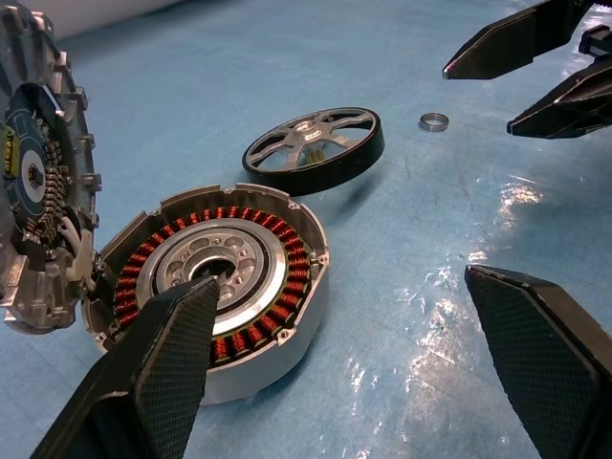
How far apart are pixel (x=421, y=240) and pixel (x=338, y=241) in real space, point to point?
(A) 8.8 centimeters
(B) 4.4 centimeters
(C) 17.4 centimeters
(D) 34.6 centimeters
B
What depth would a depth sensor at the camera report for pixel (x=349, y=287)?
(A) 18.5 centimeters
(B) 4.8 centimeters
(C) 36.4 centimeters
(D) 9.4 centimeters
A
Give me the range from the camera to pixel (x=338, y=241).
(A) 20.4 centimeters
(B) 11.5 centimeters
A
In this picture, how far from the camera is pixel (x=571, y=427)?
(A) 4.1 centimeters
(B) 6.3 centimeters
B
What distance separates pixel (x=407, y=307) from the camera?
(A) 17.6 centimeters
(B) 115.7 centimeters
(C) 33.0 centimeters
(D) 61.8 centimeters
A
pixel (x=342, y=212) or pixel (x=573, y=370) nearer to camera
(A) pixel (x=342, y=212)
(B) pixel (x=573, y=370)
B
distance from camera to pixel (x=421, y=240)?
(A) 11.9 centimeters
(B) 20.1 centimeters
(C) 33.9 centimeters
(D) 7.1 centimeters
B
